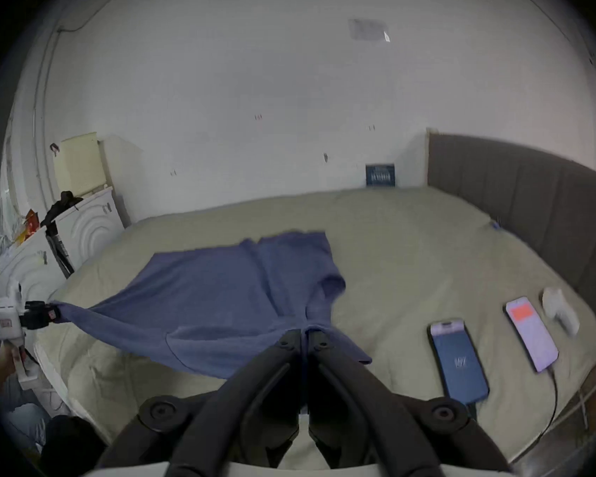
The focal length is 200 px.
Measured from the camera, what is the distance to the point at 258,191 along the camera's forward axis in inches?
44.77

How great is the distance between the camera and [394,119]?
0.891m

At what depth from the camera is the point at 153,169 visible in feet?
3.566

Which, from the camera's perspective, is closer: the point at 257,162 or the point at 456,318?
the point at 456,318

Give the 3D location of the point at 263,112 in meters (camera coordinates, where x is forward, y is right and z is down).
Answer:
(0.930, -0.191, -0.673)

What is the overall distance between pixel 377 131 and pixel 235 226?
879mm

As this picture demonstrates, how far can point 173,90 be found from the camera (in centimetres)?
84.5

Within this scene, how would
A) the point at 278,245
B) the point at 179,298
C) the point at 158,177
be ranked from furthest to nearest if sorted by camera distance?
the point at 158,177 > the point at 278,245 > the point at 179,298

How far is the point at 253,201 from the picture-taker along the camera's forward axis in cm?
107.5

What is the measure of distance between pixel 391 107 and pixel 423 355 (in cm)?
114.4

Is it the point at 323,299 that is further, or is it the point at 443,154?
the point at 443,154

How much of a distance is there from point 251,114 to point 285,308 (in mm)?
1020

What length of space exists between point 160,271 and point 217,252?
19.2 cm

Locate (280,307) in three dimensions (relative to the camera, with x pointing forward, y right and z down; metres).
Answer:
(0.347, -0.032, 0.124)

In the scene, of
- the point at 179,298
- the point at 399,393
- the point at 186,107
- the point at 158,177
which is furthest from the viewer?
the point at 158,177

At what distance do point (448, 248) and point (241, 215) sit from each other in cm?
79.7

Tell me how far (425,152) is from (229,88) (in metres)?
1.157

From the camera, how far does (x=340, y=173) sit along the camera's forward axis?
106.6 centimetres

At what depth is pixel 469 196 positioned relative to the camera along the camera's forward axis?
57.8 centimetres

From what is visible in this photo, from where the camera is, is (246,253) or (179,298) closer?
(179,298)

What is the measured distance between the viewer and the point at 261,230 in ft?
2.230

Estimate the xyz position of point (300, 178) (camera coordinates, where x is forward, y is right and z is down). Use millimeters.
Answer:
(1094, 13, -336)

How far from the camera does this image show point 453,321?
0.810ft
